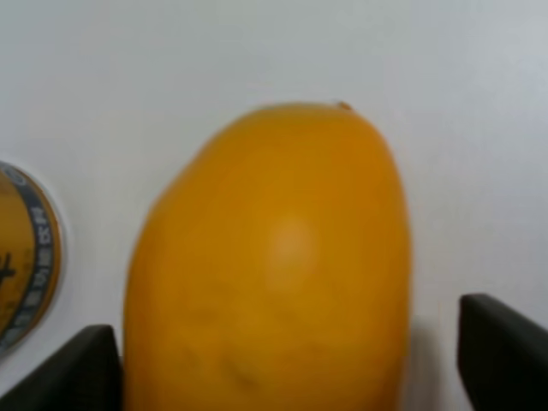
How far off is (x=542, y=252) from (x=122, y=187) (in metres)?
0.111

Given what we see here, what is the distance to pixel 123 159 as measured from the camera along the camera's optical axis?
0.150 m

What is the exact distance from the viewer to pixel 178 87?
150 millimetres

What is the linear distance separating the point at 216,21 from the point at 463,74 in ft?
0.229

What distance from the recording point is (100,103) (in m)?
0.154

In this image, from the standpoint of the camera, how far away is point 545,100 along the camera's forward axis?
13.1 cm

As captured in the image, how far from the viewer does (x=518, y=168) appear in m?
0.131

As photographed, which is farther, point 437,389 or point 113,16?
point 113,16

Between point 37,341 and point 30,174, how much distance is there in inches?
1.87

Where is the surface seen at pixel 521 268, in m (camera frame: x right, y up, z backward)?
(0.061, -0.016, -0.128)

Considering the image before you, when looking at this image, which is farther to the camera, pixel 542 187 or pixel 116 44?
pixel 116 44

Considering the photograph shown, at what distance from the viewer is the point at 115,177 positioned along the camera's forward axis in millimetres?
149

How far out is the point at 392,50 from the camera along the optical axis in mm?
140

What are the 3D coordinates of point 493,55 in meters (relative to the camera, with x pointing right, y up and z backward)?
(0.057, 0.038, -0.135)

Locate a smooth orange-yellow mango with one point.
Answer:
[274, 258]

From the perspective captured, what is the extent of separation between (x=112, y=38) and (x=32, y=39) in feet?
0.086

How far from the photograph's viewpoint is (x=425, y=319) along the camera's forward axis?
132mm
